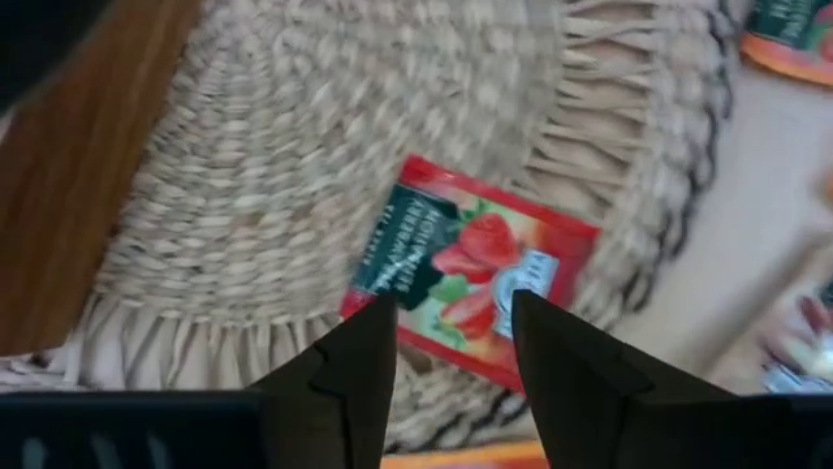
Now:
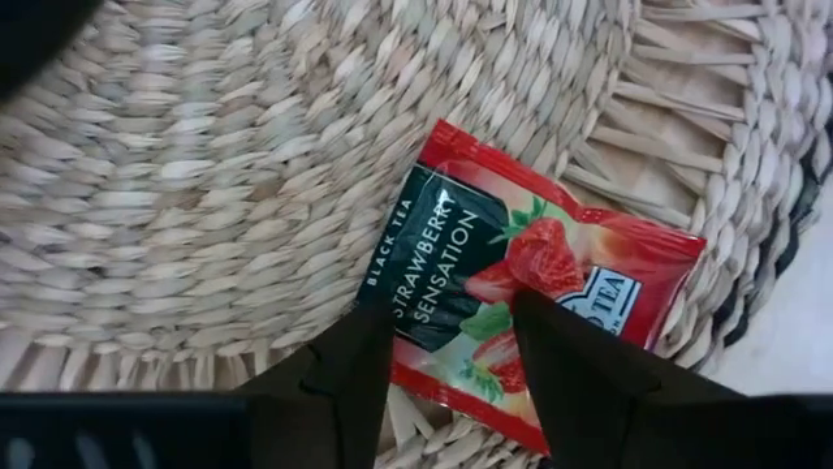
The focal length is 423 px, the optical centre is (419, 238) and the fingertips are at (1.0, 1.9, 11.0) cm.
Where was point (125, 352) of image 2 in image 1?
[213, 321]
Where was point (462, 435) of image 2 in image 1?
[438, 379]
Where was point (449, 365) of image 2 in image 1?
[423, 320]
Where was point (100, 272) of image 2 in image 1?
[198, 269]
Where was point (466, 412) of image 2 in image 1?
[438, 356]
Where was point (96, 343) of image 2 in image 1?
[196, 315]
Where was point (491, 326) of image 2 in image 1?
[452, 291]
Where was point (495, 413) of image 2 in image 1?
[459, 356]
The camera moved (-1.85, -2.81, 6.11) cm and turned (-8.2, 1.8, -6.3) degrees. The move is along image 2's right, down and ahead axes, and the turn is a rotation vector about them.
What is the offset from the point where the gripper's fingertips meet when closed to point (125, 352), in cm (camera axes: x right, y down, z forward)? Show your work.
In image 1: (213, 321)
Lens distortion: small
With the camera's turn undone = (213, 321) rotated by (8.2, -1.8, 6.3) degrees = (195, 237)
Disparity in y = 237 - 352 = -115 px
Pixels from centre = 237 - 238 = -1 px
Depth = (focal length · move down - pixels from centre · move ahead) / disparity = (423 · (-2.81) - (-1) · 6.11) / (-115) = (-1188.63 - (-6.11)) / (-115) = -1182.52 / (-115) = 10.3 cm
Right of the camera = (x - centre x) · depth / focal length = (125 - 419) · 10.3 / 423 = -7.2 cm
Down from the camera = (y - centre y) · depth / focal length = (352 - 238) · 10.3 / 423 = 2.8 cm
Offset = (right, down, depth) - fingertips = (-7.2, 2.8, 10.3) - (1.0, 1.9, 11.0) = (-8.2, 0.9, -0.7) cm
Between the fingers? no
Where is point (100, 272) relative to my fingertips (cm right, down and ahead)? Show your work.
In image 1: (198, 269)
Lens distortion: small
With the camera's turn undone = (198, 269) rotated by (8.2, -1.8, 6.3) degrees = (181, 183)
Disparity in y = 183 - 272 = -89 px
Pixels from centre = 183 - 238 = -55 px
Depth = (focal length · move down - pixels from centre · move ahead) / disparity = (423 · (-2.81) - (-55) · 6.11) / (-89) = (-1188.63 - (-336.05)) / (-89) = -852.58 / (-89) = 9.6 cm
Right of the camera = (x - centre x) · depth / focal length = (100 - 419) · 9.6 / 423 = -7.2 cm
Down from the camera = (y - centre y) · depth / focal length = (272 - 238) · 9.6 / 423 = 0.8 cm
Offset = (right, down, depth) - fingertips = (-7.2, 0.8, 9.6) - (1.0, 1.9, 11.0) = (-8.2, -1.1, -1.4) cm
Between the fingers? no
